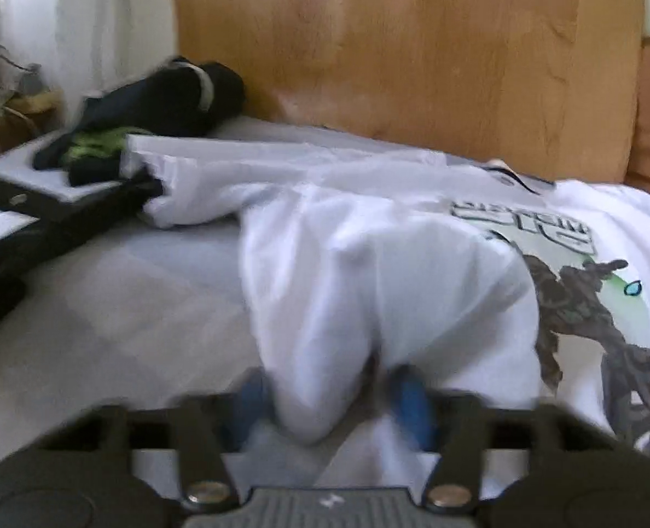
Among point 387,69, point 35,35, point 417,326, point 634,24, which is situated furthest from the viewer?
point 35,35

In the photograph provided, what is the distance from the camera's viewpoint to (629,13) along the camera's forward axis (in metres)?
0.257

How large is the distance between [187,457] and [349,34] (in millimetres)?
468

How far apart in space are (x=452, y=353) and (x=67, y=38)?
2.934 ft

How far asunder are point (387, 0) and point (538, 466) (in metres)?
0.465

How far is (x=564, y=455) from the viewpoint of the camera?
0.059 meters

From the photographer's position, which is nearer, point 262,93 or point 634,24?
point 634,24

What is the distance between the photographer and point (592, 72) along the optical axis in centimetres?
30.2

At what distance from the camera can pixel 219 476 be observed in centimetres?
6.1

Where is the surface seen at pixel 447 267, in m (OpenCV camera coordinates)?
(0.040, 0.001, 0.127)

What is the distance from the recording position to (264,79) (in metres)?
0.503

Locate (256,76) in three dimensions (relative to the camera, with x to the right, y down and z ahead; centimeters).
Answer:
(-9.4, -25.6, 50.7)

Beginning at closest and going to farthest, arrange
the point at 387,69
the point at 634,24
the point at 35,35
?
the point at 634,24 < the point at 387,69 < the point at 35,35

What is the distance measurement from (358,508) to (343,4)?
49.4 centimetres

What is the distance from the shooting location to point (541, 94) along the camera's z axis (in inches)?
13.32

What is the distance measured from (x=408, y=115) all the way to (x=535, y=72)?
0.487 feet

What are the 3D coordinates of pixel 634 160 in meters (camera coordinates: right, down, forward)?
(0.303, -0.107, 0.305)

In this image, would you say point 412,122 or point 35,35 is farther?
point 35,35

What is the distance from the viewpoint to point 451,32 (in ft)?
1.190

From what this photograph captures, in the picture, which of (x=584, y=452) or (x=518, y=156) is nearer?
(x=584, y=452)

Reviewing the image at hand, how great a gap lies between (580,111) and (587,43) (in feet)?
0.242

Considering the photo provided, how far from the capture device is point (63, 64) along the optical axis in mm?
627

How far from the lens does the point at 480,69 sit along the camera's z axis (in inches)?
14.26
